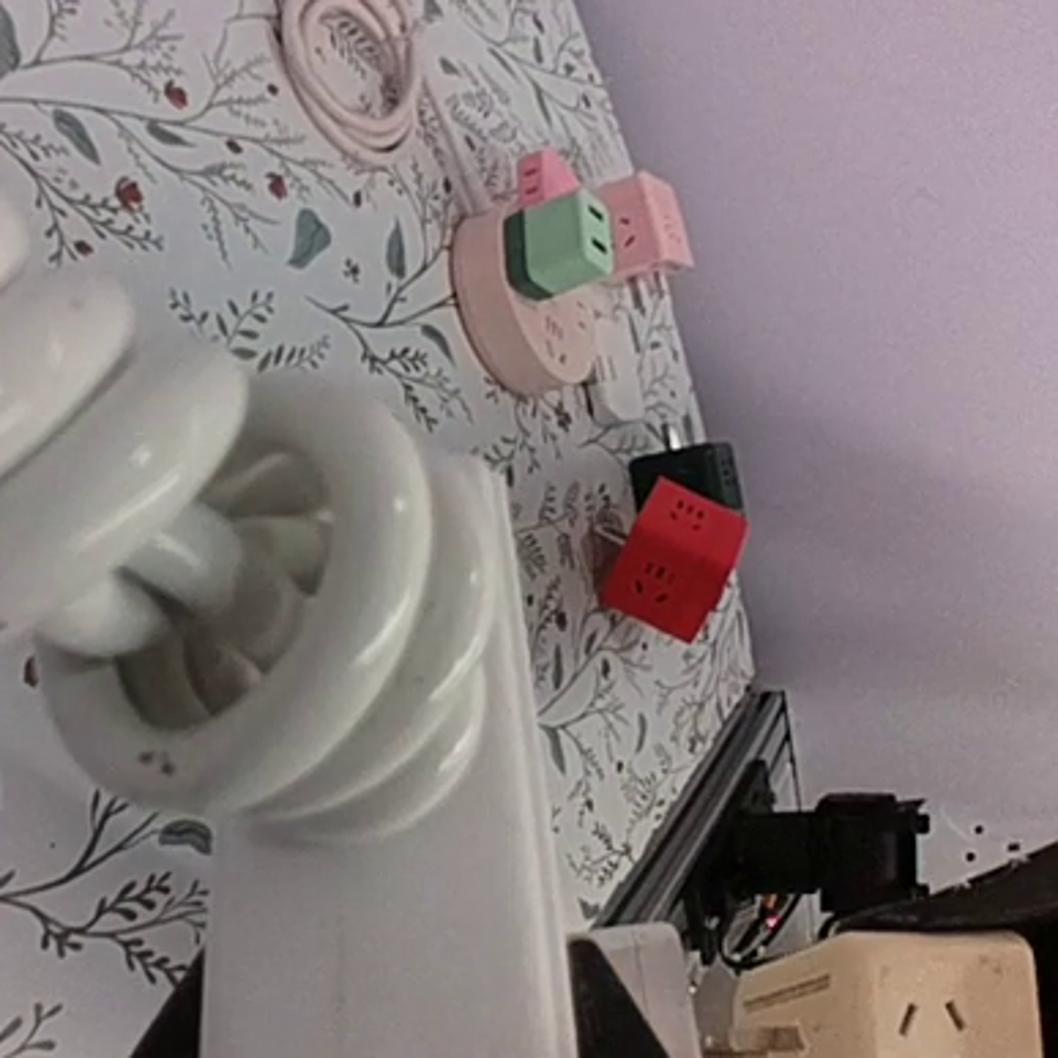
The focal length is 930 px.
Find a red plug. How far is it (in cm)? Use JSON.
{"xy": [679, 561], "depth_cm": 48.0}
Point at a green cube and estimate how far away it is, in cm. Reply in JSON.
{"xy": [570, 236], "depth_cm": 40.2}
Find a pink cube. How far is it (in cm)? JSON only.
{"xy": [641, 206], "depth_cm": 54.3}
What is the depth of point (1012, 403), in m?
0.624
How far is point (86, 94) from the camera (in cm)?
27.5
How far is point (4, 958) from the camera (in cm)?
20.6
